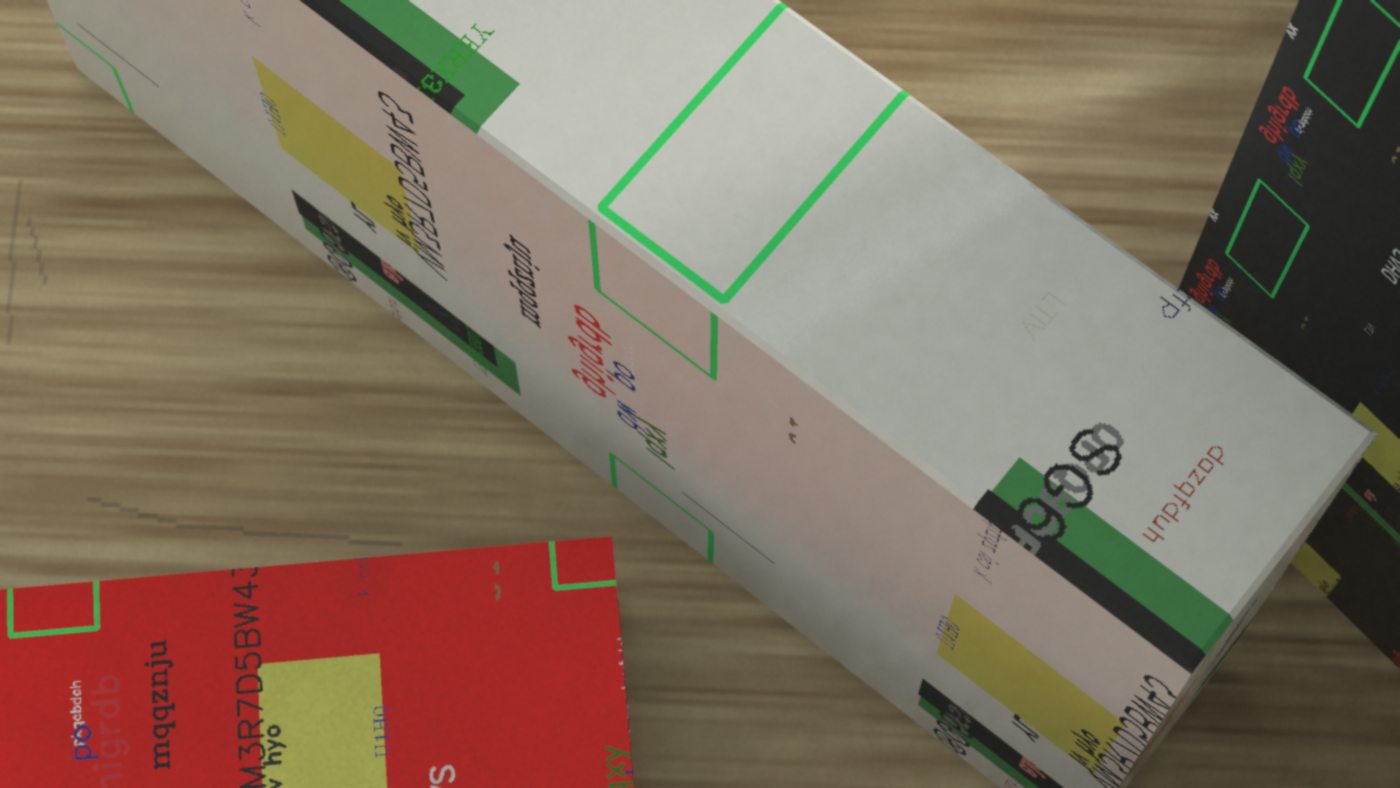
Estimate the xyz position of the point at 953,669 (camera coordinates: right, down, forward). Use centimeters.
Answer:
(3.3, 3.6, 37.8)

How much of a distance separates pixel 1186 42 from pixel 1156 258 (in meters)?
0.037

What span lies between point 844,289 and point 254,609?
0.104m

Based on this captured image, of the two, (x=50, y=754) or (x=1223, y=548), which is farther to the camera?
(x=50, y=754)

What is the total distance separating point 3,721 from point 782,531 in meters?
0.105

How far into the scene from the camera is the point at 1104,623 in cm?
32.1

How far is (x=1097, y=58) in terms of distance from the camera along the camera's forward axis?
1.476ft

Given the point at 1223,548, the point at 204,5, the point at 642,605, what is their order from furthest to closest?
the point at 642,605 → the point at 204,5 → the point at 1223,548

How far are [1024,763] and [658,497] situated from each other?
0.064 metres

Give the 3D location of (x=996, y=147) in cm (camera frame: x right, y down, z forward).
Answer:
(4.5, -3.8, 44.5)

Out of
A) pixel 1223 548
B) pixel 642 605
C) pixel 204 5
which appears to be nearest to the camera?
pixel 1223 548

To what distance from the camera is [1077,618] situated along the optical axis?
12.83 inches

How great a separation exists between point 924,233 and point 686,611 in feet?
0.346

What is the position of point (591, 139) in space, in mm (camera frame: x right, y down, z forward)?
(-13, -29, 335)

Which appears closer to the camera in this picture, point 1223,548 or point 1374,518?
point 1223,548

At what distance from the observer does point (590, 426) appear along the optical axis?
40.7cm

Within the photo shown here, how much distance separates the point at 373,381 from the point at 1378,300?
0.157m

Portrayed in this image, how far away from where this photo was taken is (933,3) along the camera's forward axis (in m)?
0.453

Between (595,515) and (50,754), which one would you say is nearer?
(50,754)

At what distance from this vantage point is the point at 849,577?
377mm

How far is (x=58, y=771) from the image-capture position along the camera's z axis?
1.246 feet

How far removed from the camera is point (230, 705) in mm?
383

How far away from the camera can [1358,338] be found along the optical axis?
1.159 ft
